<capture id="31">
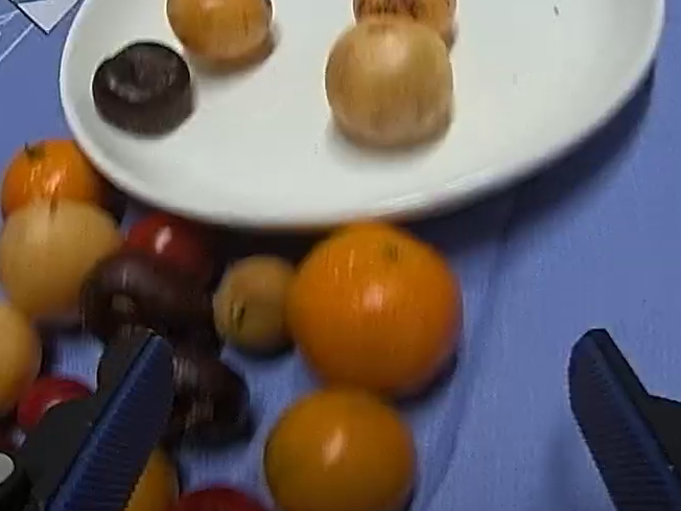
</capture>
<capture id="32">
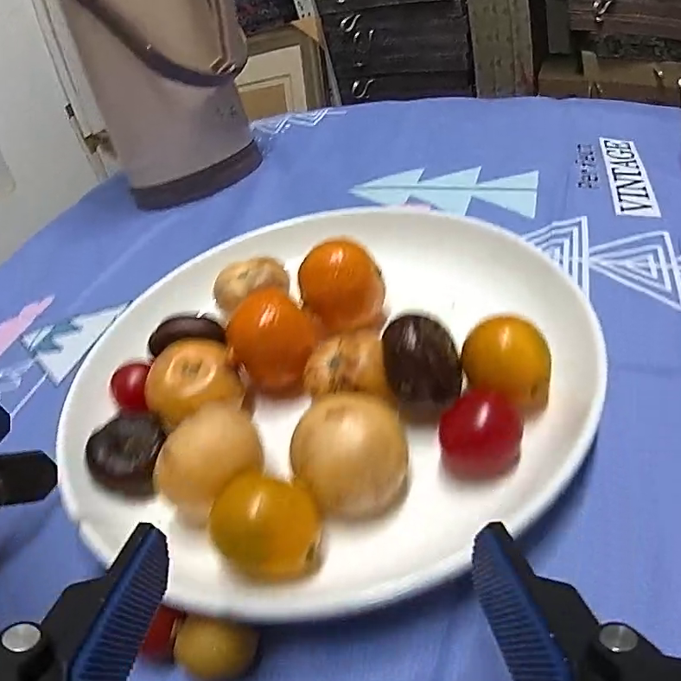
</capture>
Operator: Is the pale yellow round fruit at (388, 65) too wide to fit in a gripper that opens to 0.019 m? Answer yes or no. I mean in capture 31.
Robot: Yes
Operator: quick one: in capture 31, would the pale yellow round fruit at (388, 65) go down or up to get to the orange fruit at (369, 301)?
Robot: down
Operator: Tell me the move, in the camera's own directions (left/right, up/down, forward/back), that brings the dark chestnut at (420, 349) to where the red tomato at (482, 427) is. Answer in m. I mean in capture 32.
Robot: right 0.019; down 0.029; back 0.019
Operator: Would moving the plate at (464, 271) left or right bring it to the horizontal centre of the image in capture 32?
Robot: left
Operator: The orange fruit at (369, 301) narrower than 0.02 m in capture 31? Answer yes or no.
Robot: No
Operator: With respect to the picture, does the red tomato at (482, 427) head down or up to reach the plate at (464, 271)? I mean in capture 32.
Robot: up
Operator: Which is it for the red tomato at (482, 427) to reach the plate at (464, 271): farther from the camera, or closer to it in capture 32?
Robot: farther
